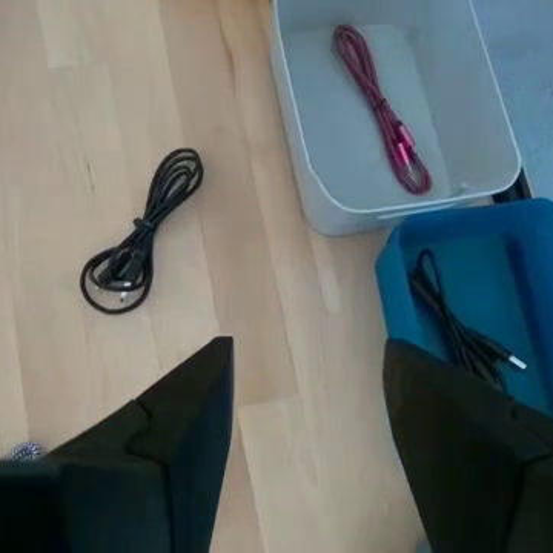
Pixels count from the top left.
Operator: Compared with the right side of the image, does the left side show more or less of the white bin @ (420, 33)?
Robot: Less
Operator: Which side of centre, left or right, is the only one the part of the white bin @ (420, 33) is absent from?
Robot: Left
